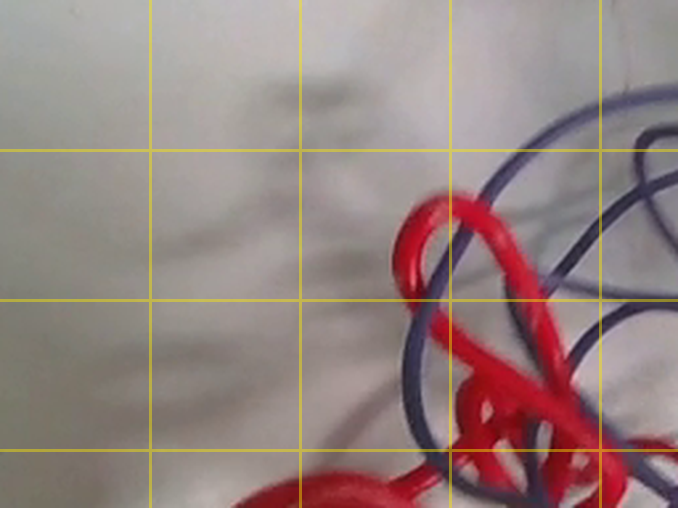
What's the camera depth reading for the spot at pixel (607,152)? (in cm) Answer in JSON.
{"estimate_cm": 15.3}
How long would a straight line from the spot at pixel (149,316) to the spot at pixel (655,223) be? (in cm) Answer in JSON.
{"estimate_cm": 8.9}
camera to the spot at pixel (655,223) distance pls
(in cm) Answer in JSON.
{"estimate_cm": 16.2}
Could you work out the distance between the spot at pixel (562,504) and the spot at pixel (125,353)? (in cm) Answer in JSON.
{"estimate_cm": 7.3}
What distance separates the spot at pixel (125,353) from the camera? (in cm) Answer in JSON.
{"estimate_cm": 10.6}
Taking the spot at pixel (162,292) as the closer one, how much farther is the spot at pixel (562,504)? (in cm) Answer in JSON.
{"estimate_cm": 4.0}
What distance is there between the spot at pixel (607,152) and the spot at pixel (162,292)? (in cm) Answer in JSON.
{"estimate_cm": 7.5}
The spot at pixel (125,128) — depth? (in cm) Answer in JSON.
{"estimate_cm": 10.4}
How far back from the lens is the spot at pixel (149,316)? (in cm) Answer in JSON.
{"estimate_cm": 10.7}
